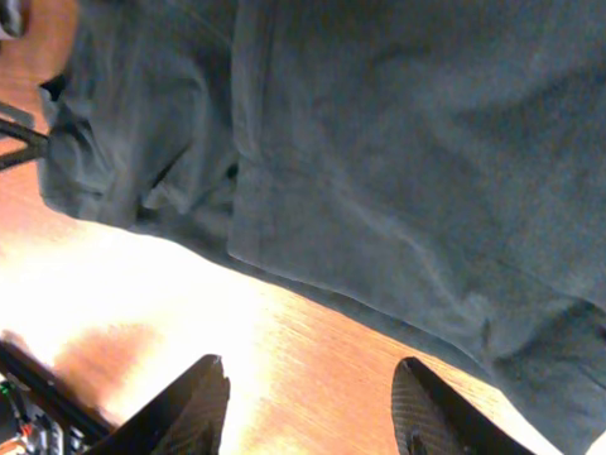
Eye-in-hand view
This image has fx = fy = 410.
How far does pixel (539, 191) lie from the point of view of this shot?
around 19.3 cm
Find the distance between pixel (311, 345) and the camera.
around 27.7 cm
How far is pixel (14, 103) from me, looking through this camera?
around 42.4 cm
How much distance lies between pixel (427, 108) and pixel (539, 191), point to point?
around 6.9 cm
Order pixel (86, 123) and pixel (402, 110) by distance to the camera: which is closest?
pixel (402, 110)
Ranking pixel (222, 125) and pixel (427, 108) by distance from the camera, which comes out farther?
pixel (222, 125)
